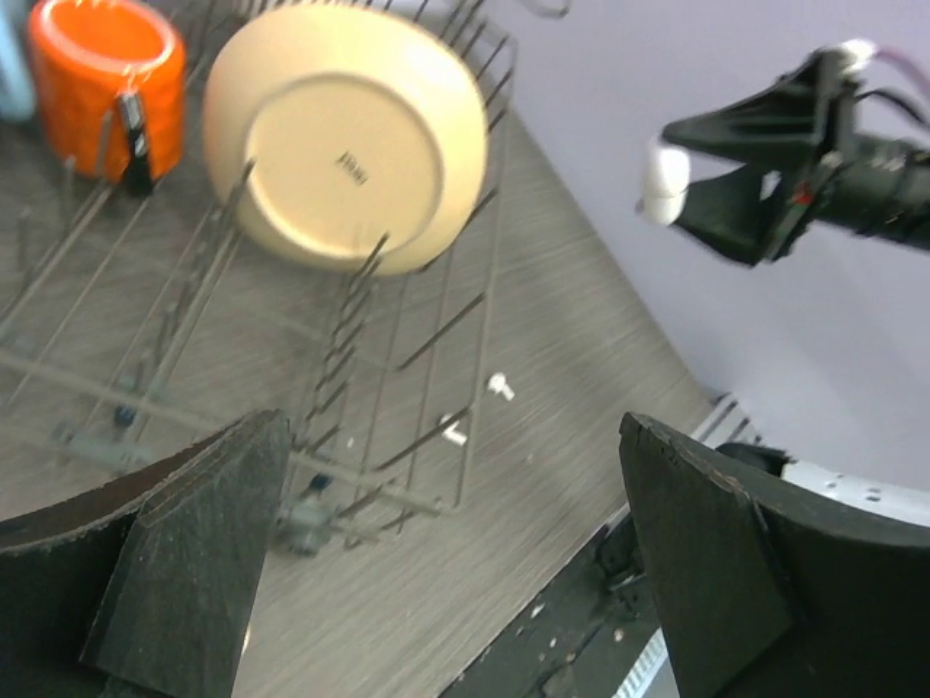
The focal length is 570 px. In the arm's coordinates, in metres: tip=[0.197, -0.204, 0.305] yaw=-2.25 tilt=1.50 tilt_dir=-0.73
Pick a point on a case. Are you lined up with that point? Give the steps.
Case: pixel (667, 178)
Spot straight below the gripper: (208, 606)
Gap right in the picture ≈ 0.144 m
Gap up in the picture ≈ 0.196 m
Picture right, in the arm's axes = (cos(yaw), sin(yaw)) = (cos(-2.25), sin(-2.25)) = (-0.628, -0.778)
Picture up, in the arm's axes = (-sin(yaw), cos(yaw)) = (0.778, -0.628)
Move = gap right * picture right + gap up * picture up = 0.144 * (-0.628, -0.778) + 0.196 * (0.778, -0.628) = (0.062, -0.235) m
New position = tip + move = (0.197, -0.204) + (0.062, -0.235) = (0.259, -0.439) m
Distance to move = sqrt(0.062^2 + (-0.235)^2) = 0.243 m
Lined up (within 0.02 m)? 0.243 >= 0.02, so no
